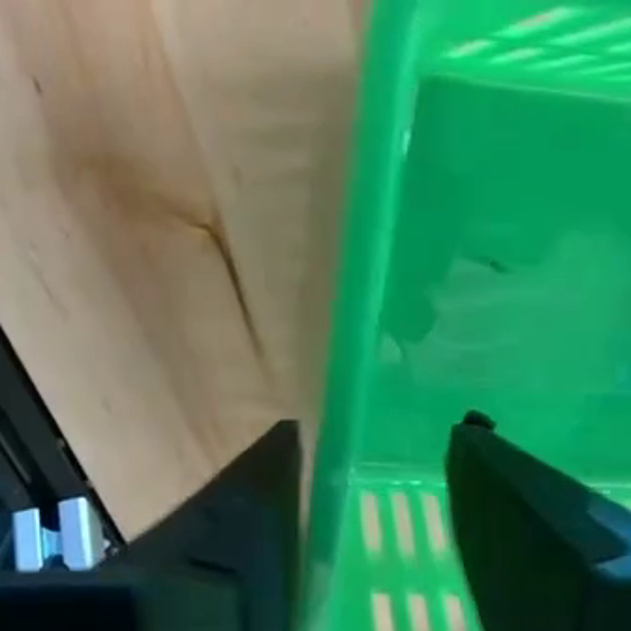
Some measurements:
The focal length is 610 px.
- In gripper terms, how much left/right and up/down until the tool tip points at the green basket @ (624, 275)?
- 2.0 in right, 1.0 in up
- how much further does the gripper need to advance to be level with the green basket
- roughly 0.9 in
